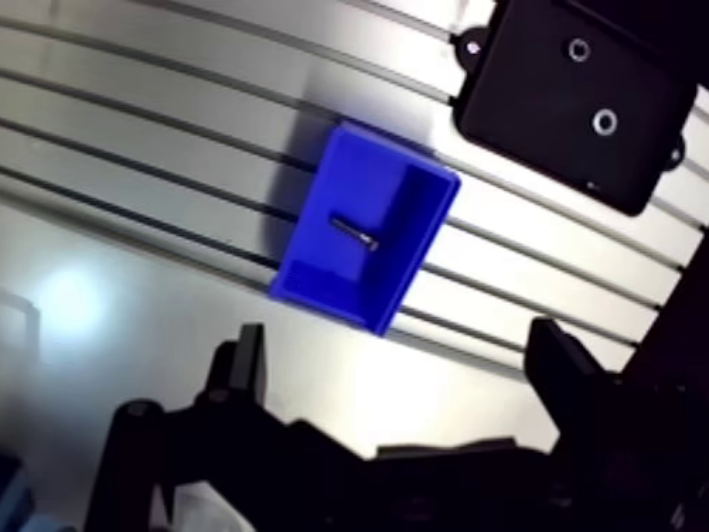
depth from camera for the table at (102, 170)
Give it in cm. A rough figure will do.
47 cm
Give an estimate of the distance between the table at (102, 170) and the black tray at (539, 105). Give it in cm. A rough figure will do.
40 cm
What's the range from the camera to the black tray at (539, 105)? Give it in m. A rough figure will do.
0.43 m
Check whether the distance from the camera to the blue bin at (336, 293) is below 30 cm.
No
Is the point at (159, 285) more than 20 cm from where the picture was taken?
Yes
